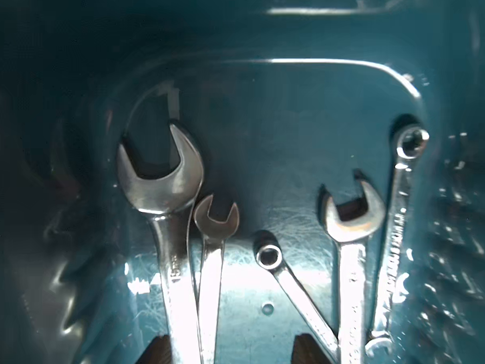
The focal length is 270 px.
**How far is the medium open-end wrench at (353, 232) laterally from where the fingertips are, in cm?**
Best guess: 5.4cm right.

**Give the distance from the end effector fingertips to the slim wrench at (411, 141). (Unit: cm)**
The gap is 10.5cm.

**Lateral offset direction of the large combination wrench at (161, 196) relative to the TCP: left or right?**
Left for the large combination wrench at (161, 196).

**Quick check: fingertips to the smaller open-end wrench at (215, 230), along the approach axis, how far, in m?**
0.035m forward.

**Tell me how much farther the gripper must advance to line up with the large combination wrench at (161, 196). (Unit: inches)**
Around 1.4in forward.

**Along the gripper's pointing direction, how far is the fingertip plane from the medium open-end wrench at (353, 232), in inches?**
1.5in in the pointing direction.

